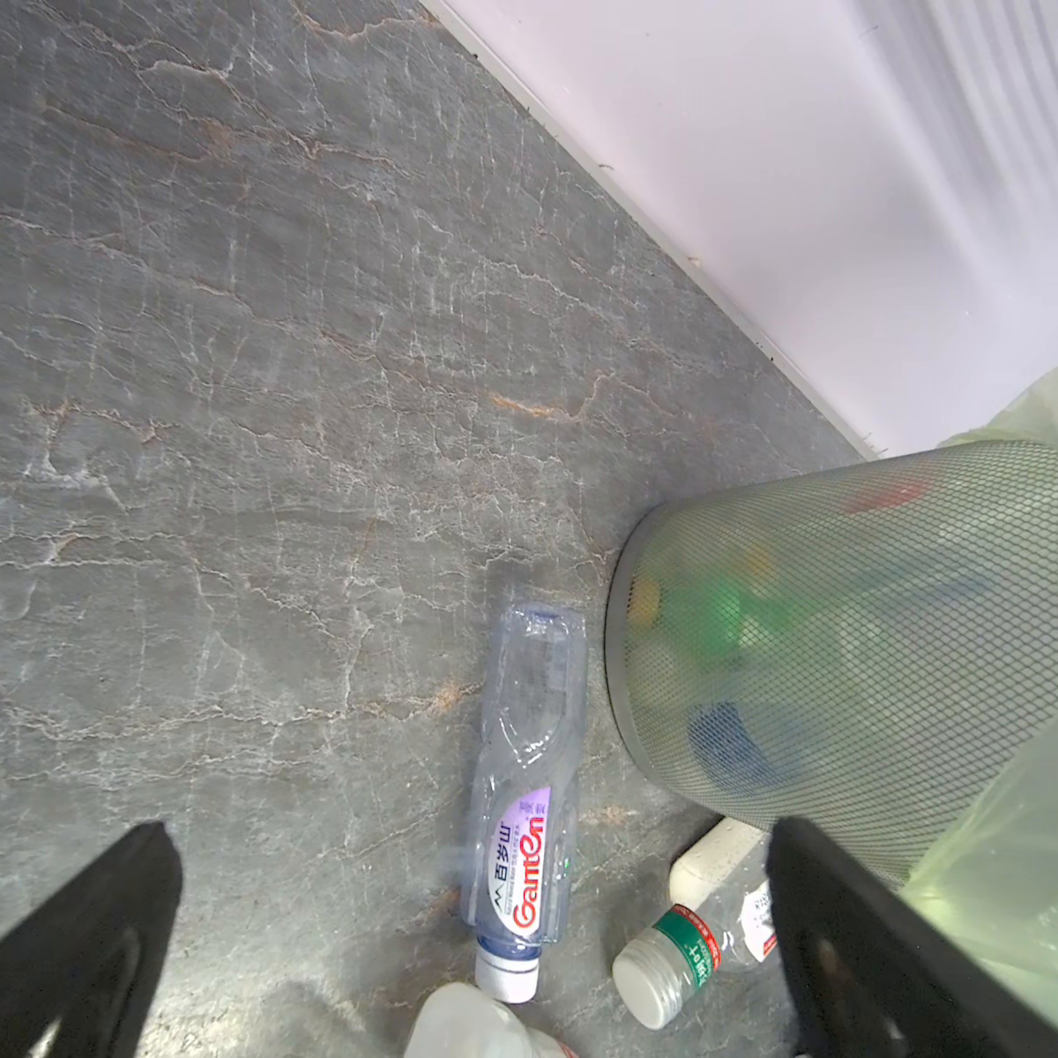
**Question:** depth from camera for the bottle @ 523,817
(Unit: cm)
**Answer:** 29.5

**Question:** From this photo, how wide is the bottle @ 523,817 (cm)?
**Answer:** 5.3

